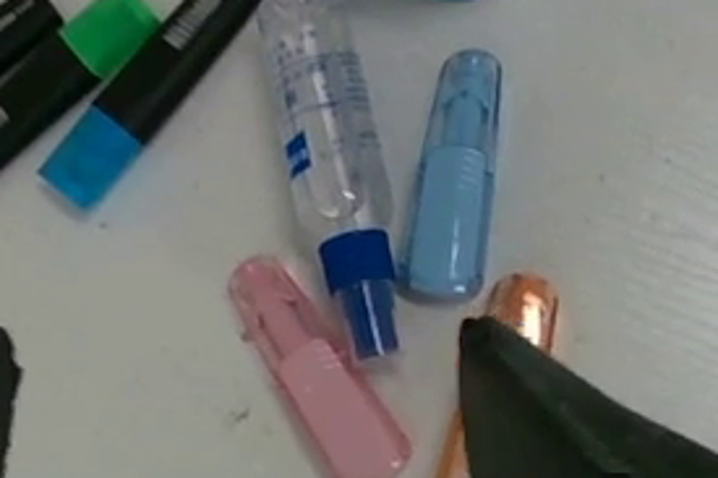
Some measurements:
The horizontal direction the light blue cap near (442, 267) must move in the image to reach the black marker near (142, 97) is left.
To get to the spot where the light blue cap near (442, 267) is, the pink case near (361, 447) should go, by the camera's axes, 2.6 cm right, 5.5 cm up and 0.7 cm forward.
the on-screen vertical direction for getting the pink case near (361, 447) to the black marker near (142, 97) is up
